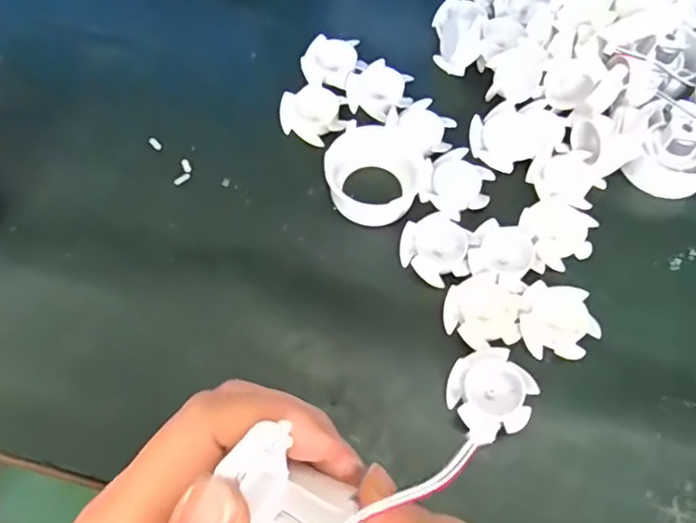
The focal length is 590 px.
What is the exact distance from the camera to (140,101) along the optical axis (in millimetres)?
373

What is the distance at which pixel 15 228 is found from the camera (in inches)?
12.63

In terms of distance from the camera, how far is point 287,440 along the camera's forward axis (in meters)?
0.166

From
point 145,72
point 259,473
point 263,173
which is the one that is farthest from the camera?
point 145,72

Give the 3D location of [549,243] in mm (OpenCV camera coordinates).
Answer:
(112, -10, 326)

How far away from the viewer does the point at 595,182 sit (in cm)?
33.6

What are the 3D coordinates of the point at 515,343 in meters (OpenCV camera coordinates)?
(0.085, 0.041, 0.297)

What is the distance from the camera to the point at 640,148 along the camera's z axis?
333 mm

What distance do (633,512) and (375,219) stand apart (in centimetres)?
19.1

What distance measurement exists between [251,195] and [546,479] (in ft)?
0.705

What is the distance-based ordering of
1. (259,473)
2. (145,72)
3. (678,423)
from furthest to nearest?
(145,72) > (678,423) > (259,473)

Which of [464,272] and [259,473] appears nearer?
[259,473]

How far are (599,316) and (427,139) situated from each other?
0.139m

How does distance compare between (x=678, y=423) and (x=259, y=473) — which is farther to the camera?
(x=678, y=423)

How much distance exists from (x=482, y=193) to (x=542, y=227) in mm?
38

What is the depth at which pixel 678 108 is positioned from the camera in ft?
1.151

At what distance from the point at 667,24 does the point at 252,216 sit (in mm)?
283

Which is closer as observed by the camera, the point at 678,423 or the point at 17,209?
the point at 678,423

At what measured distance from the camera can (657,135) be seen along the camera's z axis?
345 mm

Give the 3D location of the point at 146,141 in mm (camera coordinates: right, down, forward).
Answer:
(-122, -73, 355)

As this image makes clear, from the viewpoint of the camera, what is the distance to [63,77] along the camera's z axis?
37.7 centimetres

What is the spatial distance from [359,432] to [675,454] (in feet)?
0.490

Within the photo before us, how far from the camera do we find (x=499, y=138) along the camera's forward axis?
349mm
